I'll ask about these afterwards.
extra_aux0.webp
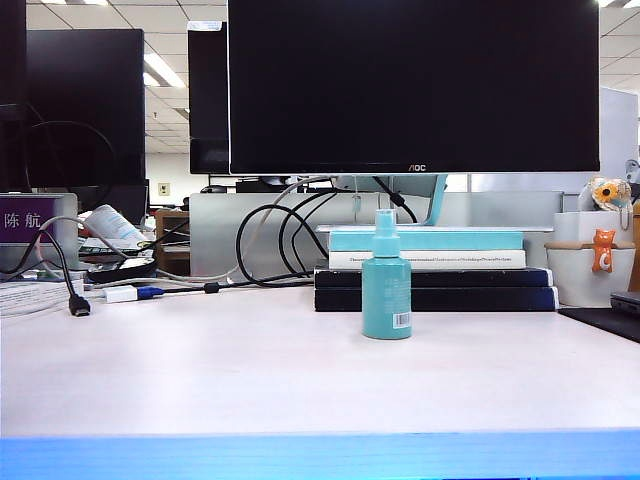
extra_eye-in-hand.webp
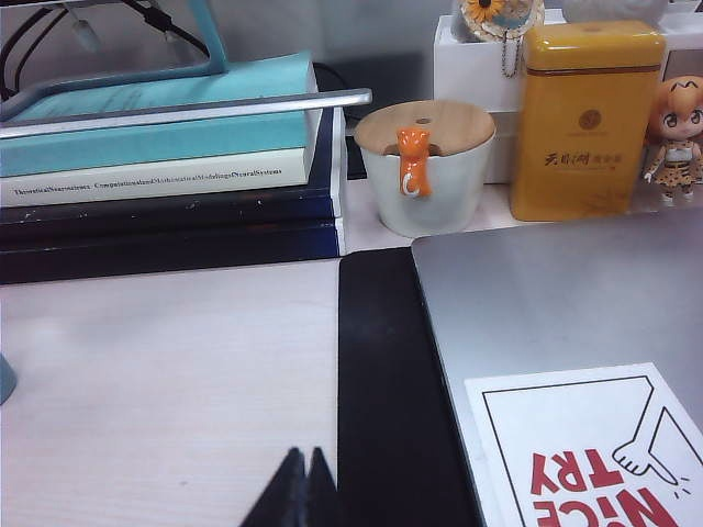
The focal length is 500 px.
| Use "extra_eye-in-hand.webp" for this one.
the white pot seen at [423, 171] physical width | 88 mm |
